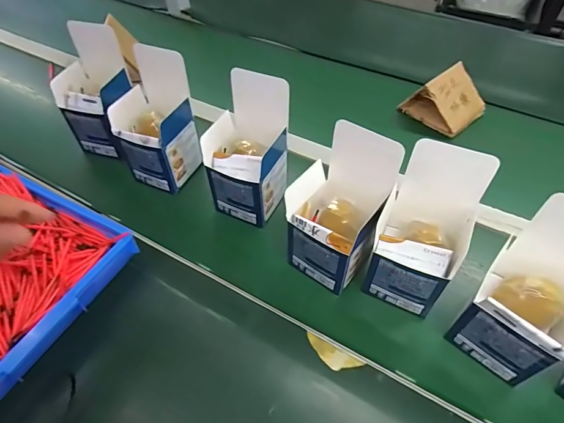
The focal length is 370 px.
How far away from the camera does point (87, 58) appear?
23.65 inches

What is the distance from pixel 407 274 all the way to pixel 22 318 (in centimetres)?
43.5

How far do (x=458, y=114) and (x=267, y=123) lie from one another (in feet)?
1.166

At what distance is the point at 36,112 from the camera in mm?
725

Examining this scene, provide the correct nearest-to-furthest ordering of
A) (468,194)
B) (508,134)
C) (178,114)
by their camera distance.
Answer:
(468,194), (178,114), (508,134)

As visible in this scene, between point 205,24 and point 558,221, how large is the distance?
0.912m

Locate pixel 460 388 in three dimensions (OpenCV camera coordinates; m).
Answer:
(0.208, 0.207, 0.435)

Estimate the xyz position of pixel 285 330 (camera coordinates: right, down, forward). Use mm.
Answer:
(4, 139, 437)

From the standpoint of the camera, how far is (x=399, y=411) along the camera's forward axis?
0.377m

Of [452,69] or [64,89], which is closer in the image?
[64,89]

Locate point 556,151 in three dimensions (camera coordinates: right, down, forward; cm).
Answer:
(56.9, -12.5, 77.4)

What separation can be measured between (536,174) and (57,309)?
2.987ft

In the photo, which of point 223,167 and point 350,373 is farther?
point 223,167

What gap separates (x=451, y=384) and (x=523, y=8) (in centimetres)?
238.1

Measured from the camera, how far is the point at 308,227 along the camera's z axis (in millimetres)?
428

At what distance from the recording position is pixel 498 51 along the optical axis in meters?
0.830

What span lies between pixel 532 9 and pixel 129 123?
2397mm

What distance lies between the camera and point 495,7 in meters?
2.093

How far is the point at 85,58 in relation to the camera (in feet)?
1.959

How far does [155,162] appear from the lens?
535 millimetres

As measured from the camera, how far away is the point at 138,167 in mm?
564

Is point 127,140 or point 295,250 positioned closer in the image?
point 295,250

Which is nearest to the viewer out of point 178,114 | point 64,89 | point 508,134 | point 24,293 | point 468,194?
point 468,194
